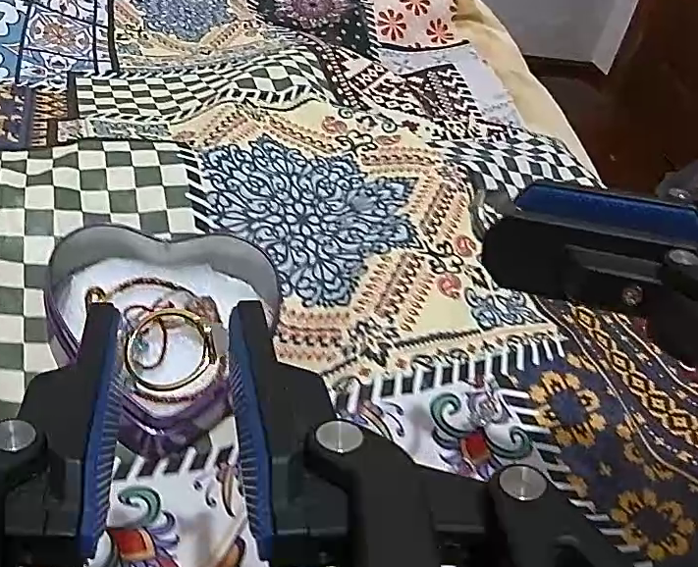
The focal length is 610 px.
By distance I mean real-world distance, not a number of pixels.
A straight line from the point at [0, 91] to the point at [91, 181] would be 15cm long.
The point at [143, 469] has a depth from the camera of 22cm.
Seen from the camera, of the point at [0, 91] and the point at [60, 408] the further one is the point at [0, 91].
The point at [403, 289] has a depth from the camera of 29cm.
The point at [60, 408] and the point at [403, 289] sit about 22cm from each other.
